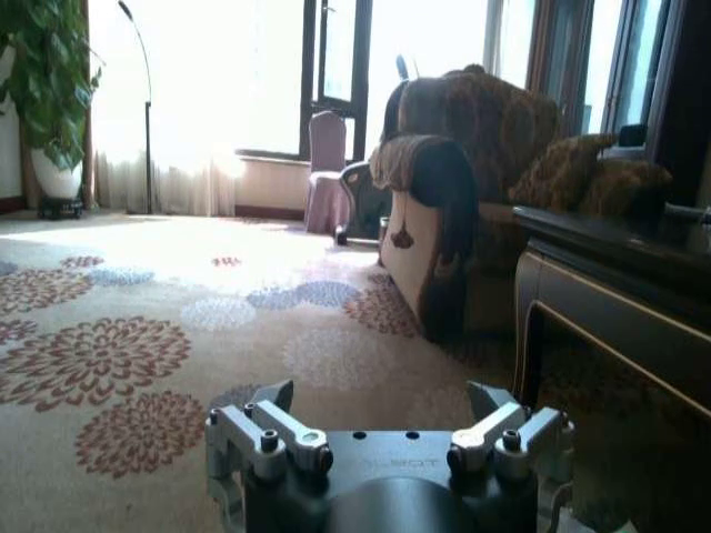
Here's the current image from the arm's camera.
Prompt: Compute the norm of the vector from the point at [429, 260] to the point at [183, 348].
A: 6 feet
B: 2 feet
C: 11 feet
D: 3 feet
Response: D

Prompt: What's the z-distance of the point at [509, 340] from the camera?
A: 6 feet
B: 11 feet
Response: A

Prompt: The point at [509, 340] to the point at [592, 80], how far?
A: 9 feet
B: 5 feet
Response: A

